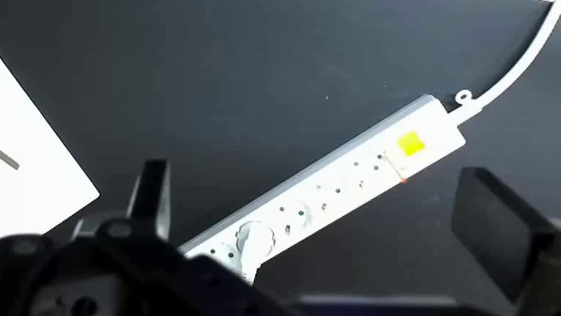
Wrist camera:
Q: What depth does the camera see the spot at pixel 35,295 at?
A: Approx. 3.6 in.
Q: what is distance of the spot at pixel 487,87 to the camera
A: Approx. 20.7 in.
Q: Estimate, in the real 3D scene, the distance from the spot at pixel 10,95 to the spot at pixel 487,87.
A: Approx. 18.7 in.
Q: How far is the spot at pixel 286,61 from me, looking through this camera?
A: Approx. 20.5 in.
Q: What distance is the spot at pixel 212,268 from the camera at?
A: Approx. 3.8 in.
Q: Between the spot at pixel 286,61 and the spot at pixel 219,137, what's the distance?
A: Approx. 4.0 in.
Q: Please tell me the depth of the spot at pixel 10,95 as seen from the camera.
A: Approx. 20.8 in.
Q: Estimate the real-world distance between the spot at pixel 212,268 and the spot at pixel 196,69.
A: Approx. 17.5 in.
